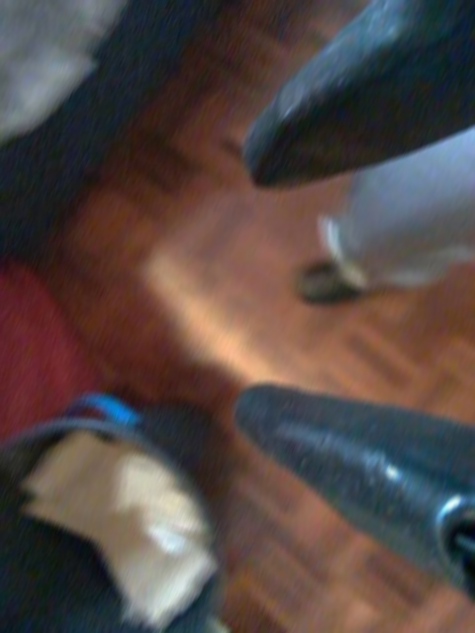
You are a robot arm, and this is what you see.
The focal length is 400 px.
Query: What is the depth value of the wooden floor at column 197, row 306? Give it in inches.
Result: roughly 27.5 inches
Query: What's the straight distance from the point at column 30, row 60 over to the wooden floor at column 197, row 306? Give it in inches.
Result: roughly 16.2 inches
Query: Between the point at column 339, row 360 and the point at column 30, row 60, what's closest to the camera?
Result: the point at column 30, row 60
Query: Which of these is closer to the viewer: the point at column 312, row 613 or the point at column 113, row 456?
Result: the point at column 113, row 456
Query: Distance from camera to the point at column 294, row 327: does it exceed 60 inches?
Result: no
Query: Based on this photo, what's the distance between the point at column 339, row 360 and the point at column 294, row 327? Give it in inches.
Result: roughly 3.5 inches
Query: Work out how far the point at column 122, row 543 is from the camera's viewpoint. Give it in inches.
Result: roughly 22.4 inches
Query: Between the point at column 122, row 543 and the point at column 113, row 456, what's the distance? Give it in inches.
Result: roughly 5.4 inches
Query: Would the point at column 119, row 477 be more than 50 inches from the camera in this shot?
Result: no
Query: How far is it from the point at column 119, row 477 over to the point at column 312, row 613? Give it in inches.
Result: roughly 15.9 inches
